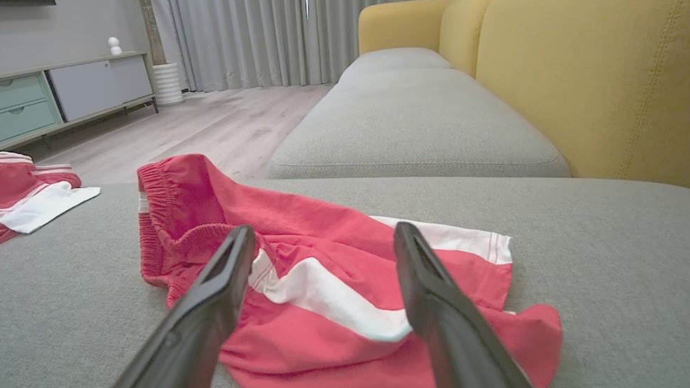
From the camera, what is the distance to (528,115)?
861mm

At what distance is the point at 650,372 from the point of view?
0.636 feet

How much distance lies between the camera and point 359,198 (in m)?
0.396

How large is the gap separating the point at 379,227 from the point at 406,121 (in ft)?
1.694

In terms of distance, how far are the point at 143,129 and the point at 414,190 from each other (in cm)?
254.3

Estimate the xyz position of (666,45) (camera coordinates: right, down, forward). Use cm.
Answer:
(42.1, -19.5, 47.4)

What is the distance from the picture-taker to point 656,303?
23.9 cm

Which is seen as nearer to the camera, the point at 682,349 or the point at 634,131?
the point at 682,349

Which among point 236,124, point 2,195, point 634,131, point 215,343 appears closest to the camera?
point 215,343

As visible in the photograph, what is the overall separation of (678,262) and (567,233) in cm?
7.7

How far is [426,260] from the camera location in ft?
0.298

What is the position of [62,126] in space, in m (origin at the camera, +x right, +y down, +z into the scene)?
(-1.734, -0.421, 2.004)

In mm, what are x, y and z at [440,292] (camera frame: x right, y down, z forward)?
(21, 22, 77)

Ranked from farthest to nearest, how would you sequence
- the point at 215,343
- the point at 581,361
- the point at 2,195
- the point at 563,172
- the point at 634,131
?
the point at 563,172, the point at 634,131, the point at 2,195, the point at 581,361, the point at 215,343

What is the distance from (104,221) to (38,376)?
0.687 feet

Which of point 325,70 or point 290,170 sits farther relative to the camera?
point 325,70

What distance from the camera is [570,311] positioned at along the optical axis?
0.233 meters

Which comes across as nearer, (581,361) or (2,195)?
(581,361)

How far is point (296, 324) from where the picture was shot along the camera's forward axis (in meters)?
0.193

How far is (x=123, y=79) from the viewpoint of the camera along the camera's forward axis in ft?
8.190

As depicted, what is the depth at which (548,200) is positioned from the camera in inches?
14.97

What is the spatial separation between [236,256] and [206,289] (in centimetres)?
1.3

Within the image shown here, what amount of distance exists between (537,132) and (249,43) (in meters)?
3.538
